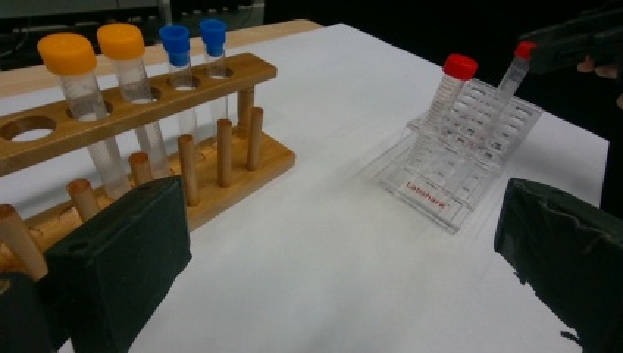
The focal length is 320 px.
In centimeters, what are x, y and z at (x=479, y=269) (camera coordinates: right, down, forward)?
(13.3, 7.3, 25.0)

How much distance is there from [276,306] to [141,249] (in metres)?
0.15

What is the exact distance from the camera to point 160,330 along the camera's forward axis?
0.593 feet

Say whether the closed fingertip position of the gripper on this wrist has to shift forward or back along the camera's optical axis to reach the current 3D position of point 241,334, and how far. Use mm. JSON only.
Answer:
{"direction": "forward", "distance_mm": 73}

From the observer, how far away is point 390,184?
29.7 centimetres

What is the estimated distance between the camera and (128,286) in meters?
0.06

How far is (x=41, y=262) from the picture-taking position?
0.16 metres

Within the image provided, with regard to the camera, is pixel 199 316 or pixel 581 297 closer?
pixel 581 297

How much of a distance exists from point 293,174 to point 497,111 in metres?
0.21

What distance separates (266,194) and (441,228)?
154mm

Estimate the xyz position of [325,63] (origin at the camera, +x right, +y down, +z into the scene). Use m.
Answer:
(0.022, -0.176, 0.496)

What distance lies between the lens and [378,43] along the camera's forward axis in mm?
604

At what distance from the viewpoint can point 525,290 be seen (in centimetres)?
24.2

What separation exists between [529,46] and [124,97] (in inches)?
13.26

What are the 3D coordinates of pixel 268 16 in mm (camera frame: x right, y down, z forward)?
(-206, -761, 1512)

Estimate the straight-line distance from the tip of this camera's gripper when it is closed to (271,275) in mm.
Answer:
125

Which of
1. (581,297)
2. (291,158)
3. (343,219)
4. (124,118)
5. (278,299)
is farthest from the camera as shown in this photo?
(291,158)

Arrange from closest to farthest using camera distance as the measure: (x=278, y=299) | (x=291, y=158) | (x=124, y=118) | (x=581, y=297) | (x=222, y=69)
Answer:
(x=581, y=297) < (x=124, y=118) < (x=278, y=299) < (x=222, y=69) < (x=291, y=158)

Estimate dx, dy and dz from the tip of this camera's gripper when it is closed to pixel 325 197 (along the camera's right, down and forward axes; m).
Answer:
(0.003, 0.011, 0.168)

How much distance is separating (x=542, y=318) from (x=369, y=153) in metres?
0.20

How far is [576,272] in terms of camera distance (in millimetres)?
63

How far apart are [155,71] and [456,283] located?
0.40m

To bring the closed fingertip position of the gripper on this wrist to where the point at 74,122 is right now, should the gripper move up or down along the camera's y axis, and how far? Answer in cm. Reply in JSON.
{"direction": "up", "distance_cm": 3.6}

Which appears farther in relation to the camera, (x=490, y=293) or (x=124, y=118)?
(x=490, y=293)

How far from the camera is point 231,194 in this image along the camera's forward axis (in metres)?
0.25

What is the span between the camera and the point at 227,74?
0.811 ft
